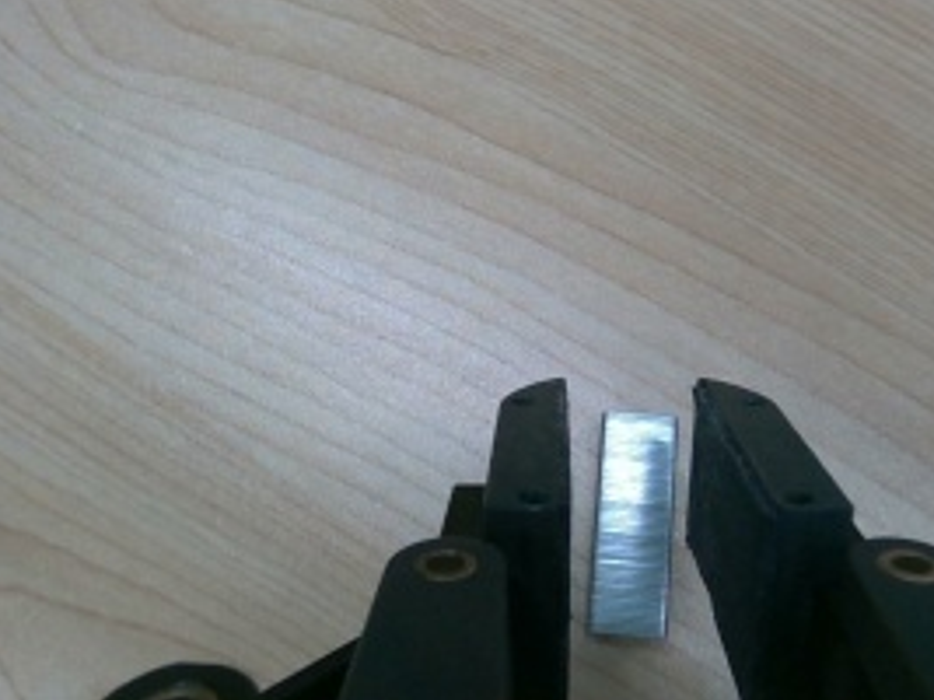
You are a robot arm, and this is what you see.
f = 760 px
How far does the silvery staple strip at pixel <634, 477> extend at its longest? 3.5 centimetres
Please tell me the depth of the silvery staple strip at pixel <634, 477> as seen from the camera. 12.2 centimetres
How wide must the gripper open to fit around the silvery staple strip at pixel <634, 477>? 1.2 centimetres
